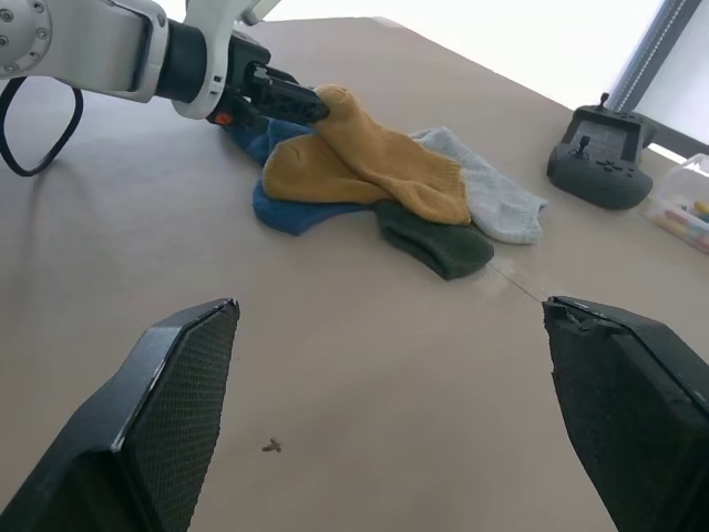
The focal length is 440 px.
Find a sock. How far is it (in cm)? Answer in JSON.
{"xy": [454, 249], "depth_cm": 31.9}
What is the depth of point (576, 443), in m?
0.082
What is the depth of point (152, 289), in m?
0.262
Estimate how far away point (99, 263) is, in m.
0.269
